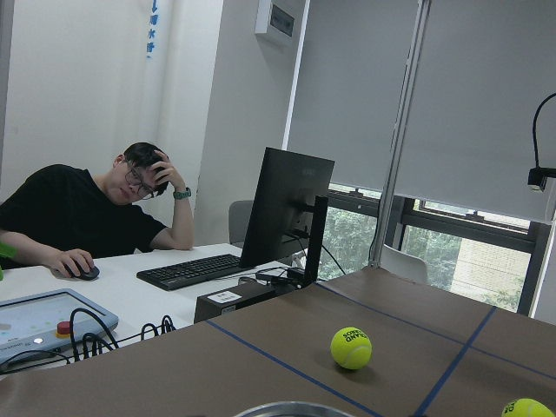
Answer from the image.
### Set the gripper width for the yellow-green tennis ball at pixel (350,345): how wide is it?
I'd say 0.067 metres.

